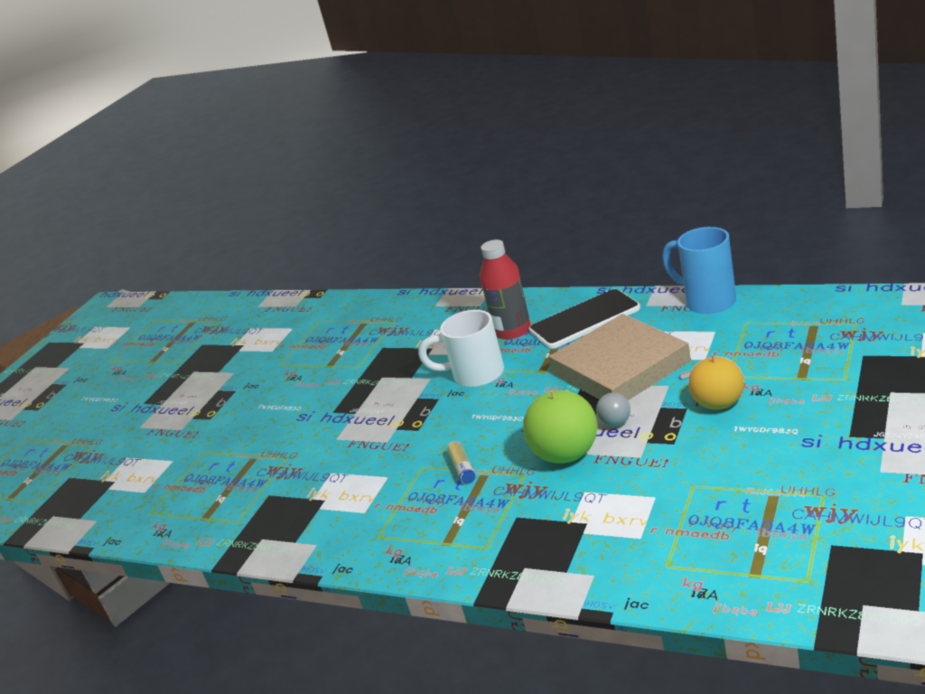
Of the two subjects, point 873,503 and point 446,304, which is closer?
point 873,503

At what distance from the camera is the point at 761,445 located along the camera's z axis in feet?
3.892

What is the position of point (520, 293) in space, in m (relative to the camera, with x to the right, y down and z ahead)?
(0.079, -0.073, 1.480)

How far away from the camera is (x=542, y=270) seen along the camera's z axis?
11.717ft

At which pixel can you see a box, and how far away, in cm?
(620, 358), 134.6 cm

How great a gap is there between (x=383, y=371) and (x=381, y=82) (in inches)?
179.89

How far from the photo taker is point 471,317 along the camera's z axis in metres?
1.442

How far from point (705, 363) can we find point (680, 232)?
240.3 cm

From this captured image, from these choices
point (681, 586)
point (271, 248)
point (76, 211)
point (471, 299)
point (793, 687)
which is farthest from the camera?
point (76, 211)

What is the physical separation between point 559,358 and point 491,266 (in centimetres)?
16.7

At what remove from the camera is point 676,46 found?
5020mm

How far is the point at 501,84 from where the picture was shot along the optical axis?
5326 millimetres

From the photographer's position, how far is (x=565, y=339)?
145.5cm

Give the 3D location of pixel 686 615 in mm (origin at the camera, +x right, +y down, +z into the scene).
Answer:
(207, 248, 1006)

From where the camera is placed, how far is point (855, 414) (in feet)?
3.920

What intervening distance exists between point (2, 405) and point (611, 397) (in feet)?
3.234

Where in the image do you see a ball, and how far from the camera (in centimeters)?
(613, 409), 125.2 centimeters

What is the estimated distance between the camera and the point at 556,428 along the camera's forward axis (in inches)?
47.04
